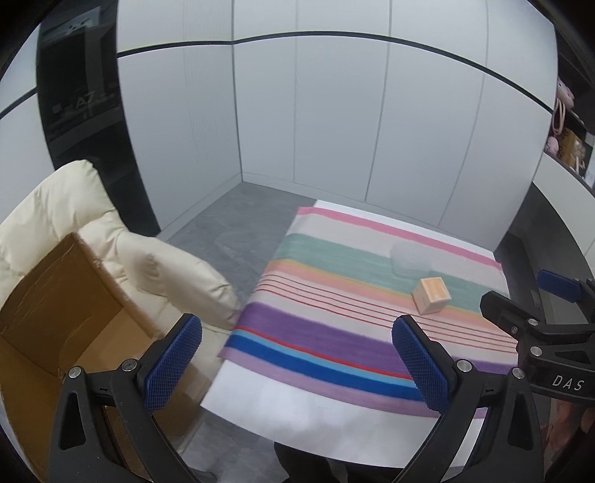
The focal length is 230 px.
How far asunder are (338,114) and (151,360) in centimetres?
124.2

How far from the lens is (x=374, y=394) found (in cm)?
26.5

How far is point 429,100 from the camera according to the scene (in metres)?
0.75

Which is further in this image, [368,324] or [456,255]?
[456,255]

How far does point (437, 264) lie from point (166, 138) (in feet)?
3.98

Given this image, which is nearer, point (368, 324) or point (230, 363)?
point (230, 363)

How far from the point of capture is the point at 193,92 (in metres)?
0.89

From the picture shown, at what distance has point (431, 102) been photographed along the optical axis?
29.51 inches

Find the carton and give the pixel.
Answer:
(63, 297)

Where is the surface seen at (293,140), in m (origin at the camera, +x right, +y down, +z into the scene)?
(-0.018, -0.654, 1.241)

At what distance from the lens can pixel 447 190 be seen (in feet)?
3.25

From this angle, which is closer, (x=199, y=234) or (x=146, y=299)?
(x=146, y=299)

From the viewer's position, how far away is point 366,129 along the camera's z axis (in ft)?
3.30

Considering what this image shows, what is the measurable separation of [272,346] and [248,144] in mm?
1403

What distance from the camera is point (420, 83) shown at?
0.72m

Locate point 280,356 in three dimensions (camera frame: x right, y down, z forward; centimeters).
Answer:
(-2.2, 15.5, 31.0)

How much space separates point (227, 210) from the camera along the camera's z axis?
135.5 cm

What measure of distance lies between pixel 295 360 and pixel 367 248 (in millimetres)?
284
